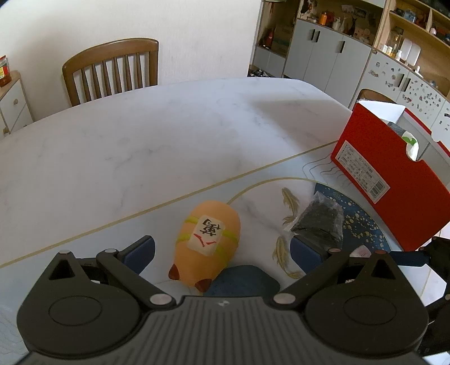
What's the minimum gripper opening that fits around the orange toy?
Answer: 4.5 centimetres
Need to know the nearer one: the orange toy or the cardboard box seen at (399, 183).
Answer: the orange toy
